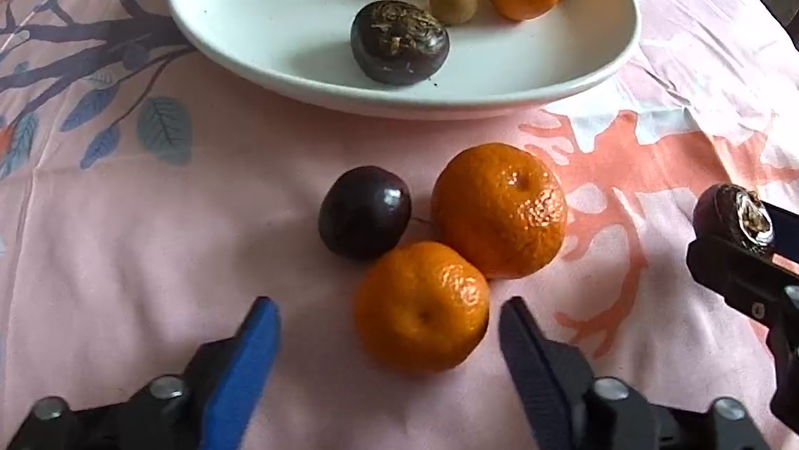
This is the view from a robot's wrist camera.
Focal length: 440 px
Question: In a left-to-right scan of the image, is the white plate at [279, 34] met before or after the midpoint?
a) before
b) after
Answer: a) before

Question: If this photo were cut into a left photo and a right photo, which one, left or right, would the white plate at [279, 34] mostly fit into?
a) right
b) left
Answer: b) left

